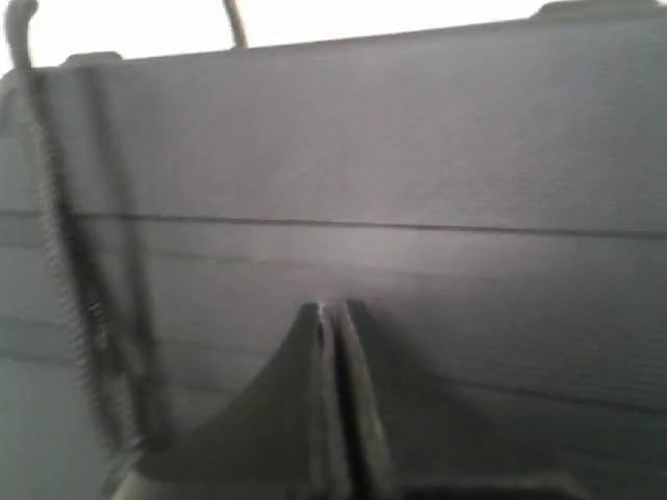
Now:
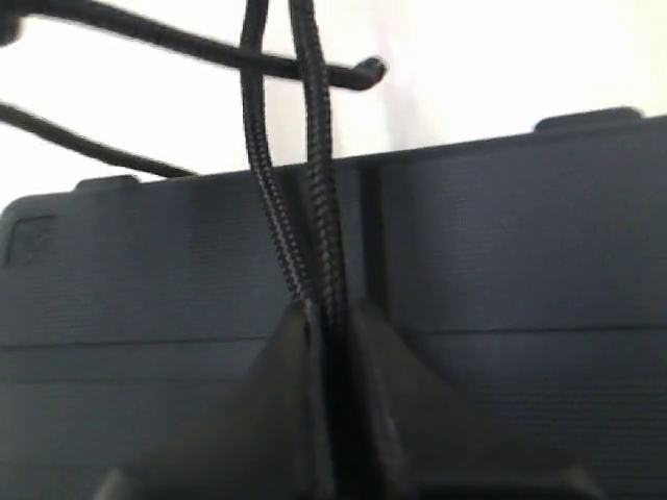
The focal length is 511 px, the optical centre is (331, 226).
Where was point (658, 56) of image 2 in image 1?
out of view
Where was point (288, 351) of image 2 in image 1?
on the gripper
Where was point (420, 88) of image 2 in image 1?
out of view
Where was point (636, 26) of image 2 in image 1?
out of view
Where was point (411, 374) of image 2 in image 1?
on the gripper
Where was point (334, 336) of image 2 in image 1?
on the gripper
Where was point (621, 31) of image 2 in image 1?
out of view
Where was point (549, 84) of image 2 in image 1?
out of view
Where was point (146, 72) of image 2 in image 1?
out of view
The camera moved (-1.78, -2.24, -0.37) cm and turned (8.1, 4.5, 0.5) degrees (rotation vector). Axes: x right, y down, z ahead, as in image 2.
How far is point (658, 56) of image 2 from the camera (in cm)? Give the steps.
In image 1: out of view, so can't triangulate
Depth ≈ 20.3 cm
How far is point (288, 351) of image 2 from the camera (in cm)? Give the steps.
In image 1: it moves with the camera, so can't triangulate
Depth ≈ 9.0 cm
